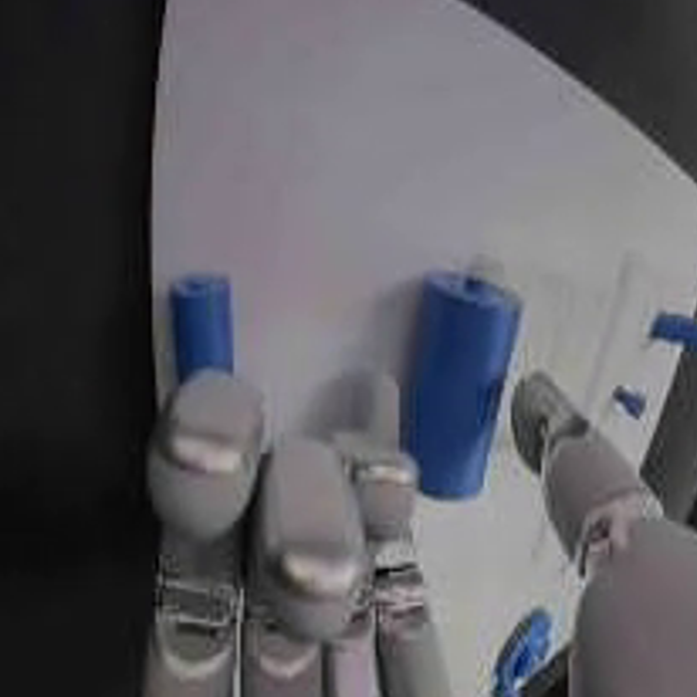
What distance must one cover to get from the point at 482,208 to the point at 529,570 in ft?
0.683

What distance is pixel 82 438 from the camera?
0.396 ft

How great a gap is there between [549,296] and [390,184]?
0.318ft

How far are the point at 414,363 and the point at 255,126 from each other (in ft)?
0.283

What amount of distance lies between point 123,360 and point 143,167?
0.040 m

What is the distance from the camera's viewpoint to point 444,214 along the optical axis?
0.518ft

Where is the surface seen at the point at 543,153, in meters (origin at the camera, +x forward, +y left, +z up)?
(0.172, -0.075, 0.067)

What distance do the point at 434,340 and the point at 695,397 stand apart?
1.364ft

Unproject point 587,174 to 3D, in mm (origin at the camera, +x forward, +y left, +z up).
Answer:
(188, -104, 69)

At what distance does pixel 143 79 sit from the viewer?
0.107 metres

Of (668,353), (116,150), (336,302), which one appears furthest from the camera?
(668,353)

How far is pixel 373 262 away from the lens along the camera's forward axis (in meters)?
0.149

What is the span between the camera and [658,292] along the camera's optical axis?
256 millimetres

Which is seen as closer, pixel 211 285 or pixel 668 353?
pixel 211 285

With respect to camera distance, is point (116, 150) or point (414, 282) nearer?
point (116, 150)

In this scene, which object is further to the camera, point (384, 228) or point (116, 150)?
point (384, 228)

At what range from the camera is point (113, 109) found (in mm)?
106

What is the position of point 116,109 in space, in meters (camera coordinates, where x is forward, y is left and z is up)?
(0.106, 0.058, 0.048)

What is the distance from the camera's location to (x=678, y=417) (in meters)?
0.376

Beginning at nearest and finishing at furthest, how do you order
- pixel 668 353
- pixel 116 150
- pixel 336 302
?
pixel 116 150, pixel 336 302, pixel 668 353

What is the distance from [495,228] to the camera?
17.1 centimetres

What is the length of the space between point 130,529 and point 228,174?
0.288 ft

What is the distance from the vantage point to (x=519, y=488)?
233 millimetres
